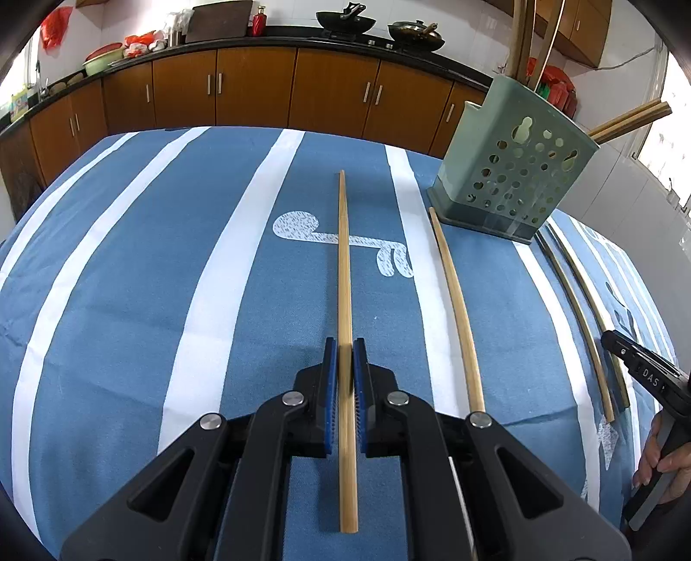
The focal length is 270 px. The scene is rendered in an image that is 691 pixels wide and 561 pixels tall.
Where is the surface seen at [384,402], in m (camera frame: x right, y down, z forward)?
(0.012, 0.038, 0.077)

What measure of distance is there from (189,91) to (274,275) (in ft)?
4.453

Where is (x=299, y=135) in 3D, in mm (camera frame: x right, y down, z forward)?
(-54, -175, 286)

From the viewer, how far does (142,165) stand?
20.4 cm

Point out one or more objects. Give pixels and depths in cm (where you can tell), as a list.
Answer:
- dark countertop (281,41)
- blue tablecloth (172,281): 13.3 cm
- red bottle (260,21)

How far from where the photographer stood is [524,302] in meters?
0.180

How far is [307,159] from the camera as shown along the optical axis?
9.78 inches

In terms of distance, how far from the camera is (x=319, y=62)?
0.879 metres

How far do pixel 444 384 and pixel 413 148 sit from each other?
138.8 cm

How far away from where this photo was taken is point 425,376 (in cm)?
12.8

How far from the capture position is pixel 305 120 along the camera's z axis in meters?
1.110

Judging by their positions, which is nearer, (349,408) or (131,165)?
(349,408)

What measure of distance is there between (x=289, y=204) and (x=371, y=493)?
193 mm

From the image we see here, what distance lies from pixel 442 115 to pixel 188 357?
1431 millimetres

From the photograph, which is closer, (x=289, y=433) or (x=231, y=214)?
(x=289, y=433)

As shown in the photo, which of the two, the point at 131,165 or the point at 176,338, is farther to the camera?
the point at 131,165

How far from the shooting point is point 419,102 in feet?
3.429

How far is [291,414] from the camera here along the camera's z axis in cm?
7.1
